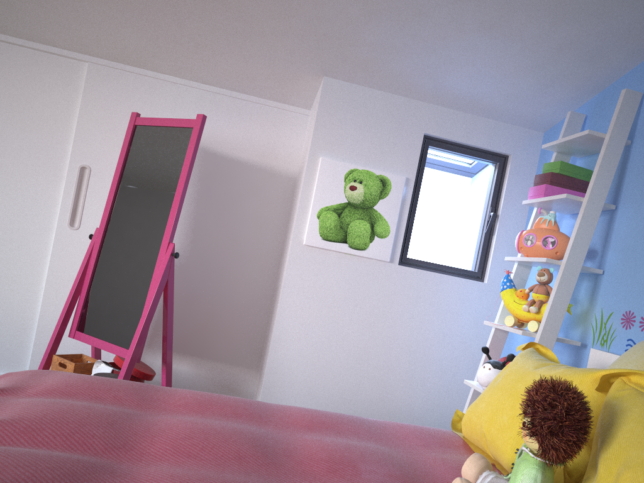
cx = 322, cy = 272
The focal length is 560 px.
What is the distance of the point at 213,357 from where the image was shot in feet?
10.1

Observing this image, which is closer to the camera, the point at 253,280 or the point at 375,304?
the point at 375,304

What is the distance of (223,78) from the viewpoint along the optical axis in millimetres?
2918

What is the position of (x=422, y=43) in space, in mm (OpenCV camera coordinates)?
(432, -984, 2399)

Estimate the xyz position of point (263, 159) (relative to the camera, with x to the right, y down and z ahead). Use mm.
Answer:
(-326, -624, 3085)

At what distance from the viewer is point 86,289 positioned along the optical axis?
267cm

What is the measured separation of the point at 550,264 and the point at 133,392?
169cm

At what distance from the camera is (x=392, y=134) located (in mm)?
2825

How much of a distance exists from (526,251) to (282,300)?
3.81 feet

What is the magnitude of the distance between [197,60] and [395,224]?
1.29m

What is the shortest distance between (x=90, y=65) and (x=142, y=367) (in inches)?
63.1

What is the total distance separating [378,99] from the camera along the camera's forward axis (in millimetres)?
2807

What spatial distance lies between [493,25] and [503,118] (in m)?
0.73

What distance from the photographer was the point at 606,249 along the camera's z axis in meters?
2.29

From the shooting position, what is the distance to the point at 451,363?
292 cm

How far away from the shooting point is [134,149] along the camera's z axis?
8.87 ft

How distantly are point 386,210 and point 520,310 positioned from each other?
834 mm

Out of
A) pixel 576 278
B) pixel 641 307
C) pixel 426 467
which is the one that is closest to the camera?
pixel 426 467

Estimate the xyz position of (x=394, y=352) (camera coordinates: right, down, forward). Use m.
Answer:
(0.37, 0.41, 2.87)

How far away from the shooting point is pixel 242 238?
3.08 metres

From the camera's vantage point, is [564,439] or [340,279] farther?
[340,279]

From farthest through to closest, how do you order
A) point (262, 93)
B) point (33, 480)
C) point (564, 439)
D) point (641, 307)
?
point (262, 93) > point (641, 307) > point (564, 439) > point (33, 480)

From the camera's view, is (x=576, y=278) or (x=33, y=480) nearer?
(x=33, y=480)
